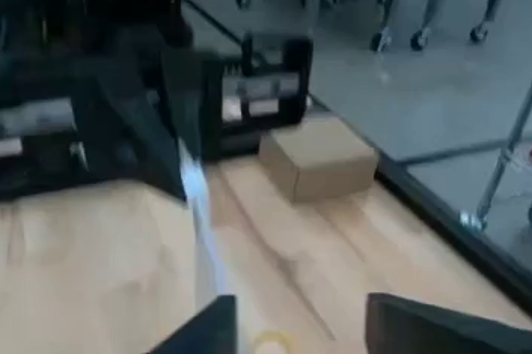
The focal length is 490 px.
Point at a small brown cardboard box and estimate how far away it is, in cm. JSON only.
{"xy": [318, 160], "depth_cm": 54.6}
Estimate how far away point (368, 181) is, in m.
0.585
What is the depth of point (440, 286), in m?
0.472
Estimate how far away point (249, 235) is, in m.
0.513
